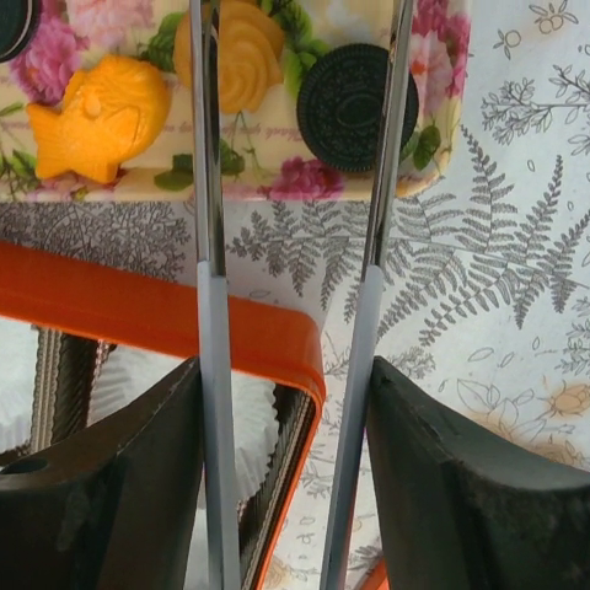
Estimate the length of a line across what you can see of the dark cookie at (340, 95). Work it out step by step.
Physical span ~ 4.4 cm
Edge pixels: (331, 167), (348, 45)
Span in the image = sqrt((348 - 331)**2 + (167 - 45)**2) = 123 px
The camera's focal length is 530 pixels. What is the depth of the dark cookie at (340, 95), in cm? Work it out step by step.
Distance = focal length * physical span / span in the image = 530 * 4.4 / 123 = 19.0 cm
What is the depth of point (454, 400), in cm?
26.4
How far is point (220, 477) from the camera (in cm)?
12.2
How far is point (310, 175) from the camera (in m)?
0.216
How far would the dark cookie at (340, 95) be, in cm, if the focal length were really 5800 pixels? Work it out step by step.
Distance = focal length * physical span / span in the image = 5800 * 4.4 / 123 = 207.5 cm
